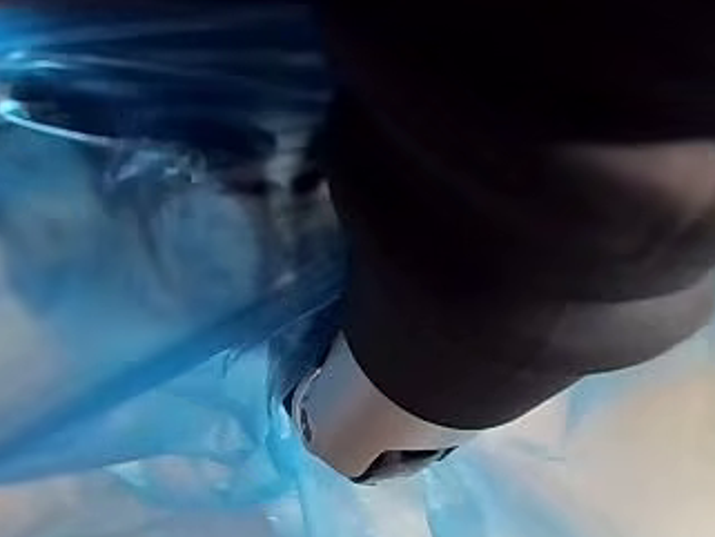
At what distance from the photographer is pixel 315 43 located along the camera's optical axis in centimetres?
10.4

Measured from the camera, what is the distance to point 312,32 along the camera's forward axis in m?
0.102

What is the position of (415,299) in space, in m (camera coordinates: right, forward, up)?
(0.007, 0.078, -0.004)

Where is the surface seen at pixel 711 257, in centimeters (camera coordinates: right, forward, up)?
(4.0, 7.6, 0.1)

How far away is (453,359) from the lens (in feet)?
0.273

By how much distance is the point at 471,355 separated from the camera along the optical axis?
0.266 feet

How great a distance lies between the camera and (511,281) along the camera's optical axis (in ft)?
0.231

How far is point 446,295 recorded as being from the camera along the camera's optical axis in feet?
0.245

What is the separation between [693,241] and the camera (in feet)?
0.227

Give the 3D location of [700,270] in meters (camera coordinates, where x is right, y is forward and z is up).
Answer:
(0.040, 0.079, 0.000)

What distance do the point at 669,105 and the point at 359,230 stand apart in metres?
0.034

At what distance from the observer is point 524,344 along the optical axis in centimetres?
7.8

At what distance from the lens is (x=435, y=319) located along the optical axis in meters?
0.078

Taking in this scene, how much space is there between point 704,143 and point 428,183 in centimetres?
2.6
